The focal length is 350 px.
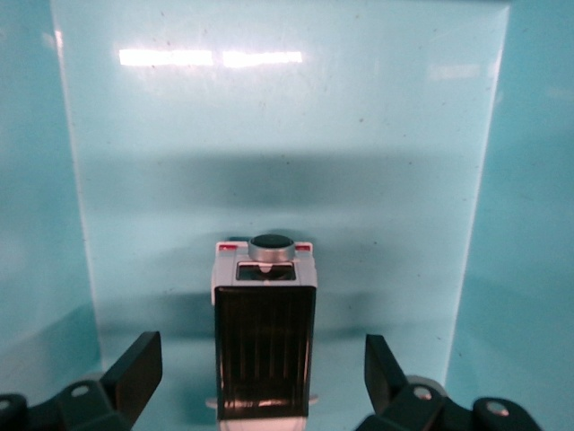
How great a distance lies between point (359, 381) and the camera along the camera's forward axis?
222 millimetres

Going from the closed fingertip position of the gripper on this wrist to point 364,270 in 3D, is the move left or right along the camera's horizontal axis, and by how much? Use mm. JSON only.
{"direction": "right", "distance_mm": 54}

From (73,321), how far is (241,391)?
93 millimetres

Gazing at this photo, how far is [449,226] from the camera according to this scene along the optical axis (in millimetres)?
199

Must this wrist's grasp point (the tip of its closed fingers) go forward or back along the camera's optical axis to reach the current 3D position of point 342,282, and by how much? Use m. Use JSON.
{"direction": "forward", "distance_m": 0.038}

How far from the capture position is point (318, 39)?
0.541 feet

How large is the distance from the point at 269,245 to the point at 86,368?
0.125m

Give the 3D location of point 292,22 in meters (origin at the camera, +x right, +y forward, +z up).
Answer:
(0.002, 0.162, 0.091)

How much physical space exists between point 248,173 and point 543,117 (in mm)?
139

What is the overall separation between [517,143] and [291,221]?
0.119 m

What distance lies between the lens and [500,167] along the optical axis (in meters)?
0.179

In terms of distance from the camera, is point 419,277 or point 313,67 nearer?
point 313,67

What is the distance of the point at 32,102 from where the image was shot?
0.142 metres

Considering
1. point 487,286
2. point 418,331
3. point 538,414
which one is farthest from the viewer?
point 418,331

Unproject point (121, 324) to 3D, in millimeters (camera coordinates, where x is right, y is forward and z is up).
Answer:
(-95, 195, -61)

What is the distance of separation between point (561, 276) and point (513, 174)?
52 millimetres

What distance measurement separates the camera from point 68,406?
0.325 ft

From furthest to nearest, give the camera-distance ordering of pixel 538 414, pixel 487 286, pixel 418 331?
1. pixel 418 331
2. pixel 487 286
3. pixel 538 414

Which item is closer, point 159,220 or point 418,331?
point 159,220

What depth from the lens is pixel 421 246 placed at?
7.90 inches

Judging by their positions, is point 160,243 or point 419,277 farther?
point 419,277

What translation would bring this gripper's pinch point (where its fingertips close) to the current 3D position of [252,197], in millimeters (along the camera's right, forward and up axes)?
(-9, 19, 70)

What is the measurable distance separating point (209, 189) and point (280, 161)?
0.039 metres

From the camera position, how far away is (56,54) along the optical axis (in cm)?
15.5

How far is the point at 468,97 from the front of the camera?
0.591 feet

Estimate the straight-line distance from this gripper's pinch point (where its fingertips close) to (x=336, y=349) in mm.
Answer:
68

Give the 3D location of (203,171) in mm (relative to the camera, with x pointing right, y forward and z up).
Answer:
(-44, 177, 23)
